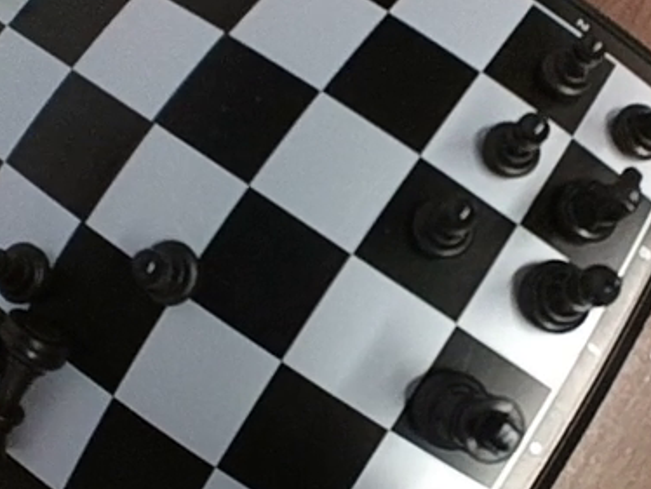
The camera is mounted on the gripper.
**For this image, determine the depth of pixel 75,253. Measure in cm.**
about 14.6 cm

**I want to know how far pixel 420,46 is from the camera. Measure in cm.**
about 15.7 cm

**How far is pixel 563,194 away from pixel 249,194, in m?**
about 0.081 m

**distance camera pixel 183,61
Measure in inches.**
about 6.1 in

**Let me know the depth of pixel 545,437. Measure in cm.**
about 13.9 cm

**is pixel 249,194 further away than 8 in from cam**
no

